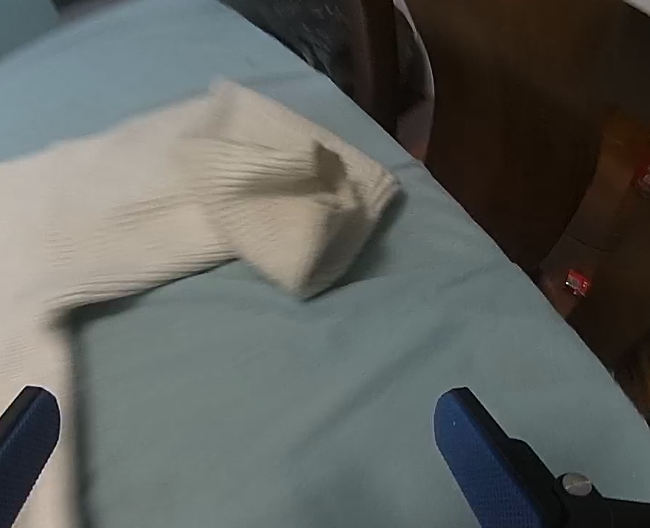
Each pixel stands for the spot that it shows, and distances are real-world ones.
Query: Calculate the distance from the spot at pixel (350, 406) to the spot at pixel (19, 324). Round it. Write numbers in words.
Result: twenty-three centimetres
Query: Distance, the spot at pixel (400, 476) to the spot at pixel (63, 239)? Round it. Write numbers in words.
Result: twenty-nine centimetres
Query: As seen in the photo, which lies farther from the camera: the spot at pixel (91, 145) or the spot at pixel (19, 324)?
Result: the spot at pixel (91, 145)
Query: Which is at less depth: the spot at pixel (400, 476) or the spot at pixel (14, 120)?
Result: the spot at pixel (400, 476)
Query: how far away is the spot at pixel (350, 406) from the camera in this shot
Round it. Write numbers in words.
Result: twenty-four centimetres
Query: closer to camera: the spot at pixel (421, 423) or the spot at pixel (63, 239)?
Result: the spot at pixel (421, 423)
